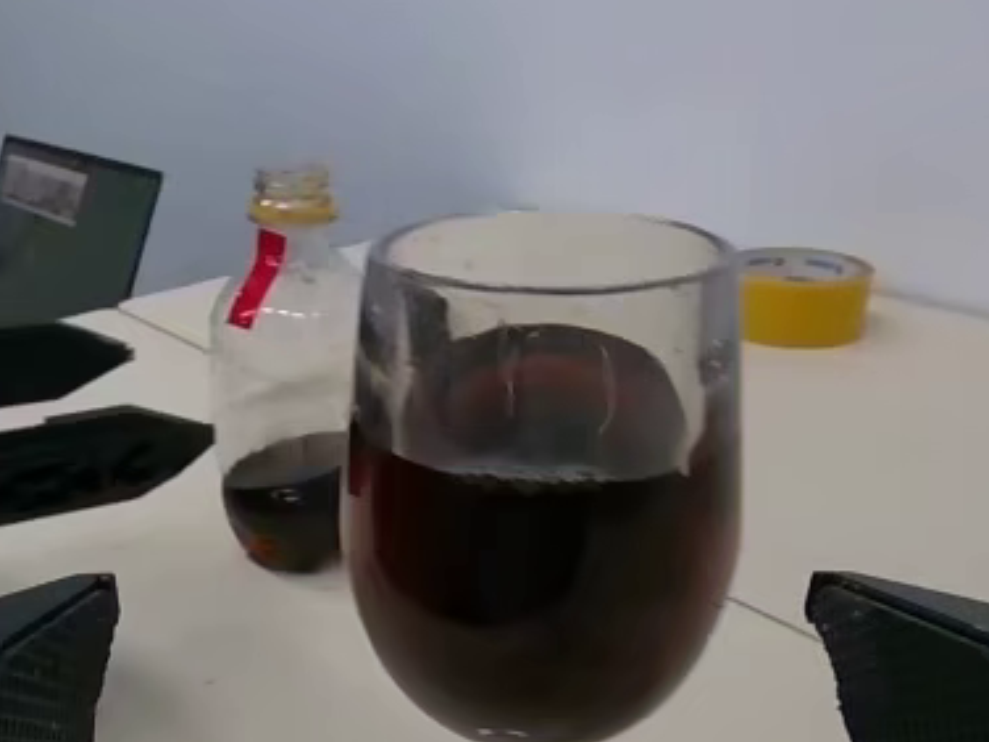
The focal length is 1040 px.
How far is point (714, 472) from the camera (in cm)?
18.1
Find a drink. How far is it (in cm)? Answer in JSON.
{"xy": [280, 488], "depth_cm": 37.8}
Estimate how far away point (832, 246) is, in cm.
70.5
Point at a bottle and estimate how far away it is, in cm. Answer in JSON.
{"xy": [285, 317], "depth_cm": 36.5}
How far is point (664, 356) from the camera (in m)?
0.168
